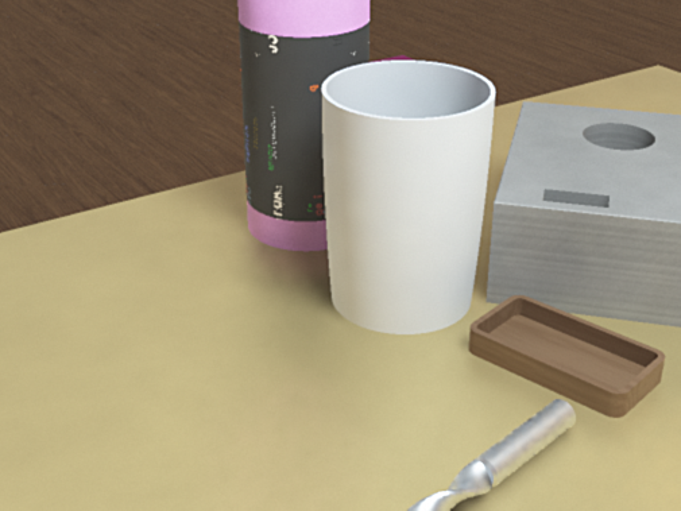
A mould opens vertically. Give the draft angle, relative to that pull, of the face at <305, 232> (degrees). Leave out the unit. 0
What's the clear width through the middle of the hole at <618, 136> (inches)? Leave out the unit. 1.3
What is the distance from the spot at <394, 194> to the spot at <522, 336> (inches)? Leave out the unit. 3.1
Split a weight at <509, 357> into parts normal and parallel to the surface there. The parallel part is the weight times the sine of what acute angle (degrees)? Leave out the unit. 90
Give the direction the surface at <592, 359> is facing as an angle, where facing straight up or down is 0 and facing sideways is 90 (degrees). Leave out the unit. 0
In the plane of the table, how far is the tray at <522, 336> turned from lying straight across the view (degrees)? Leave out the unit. 42
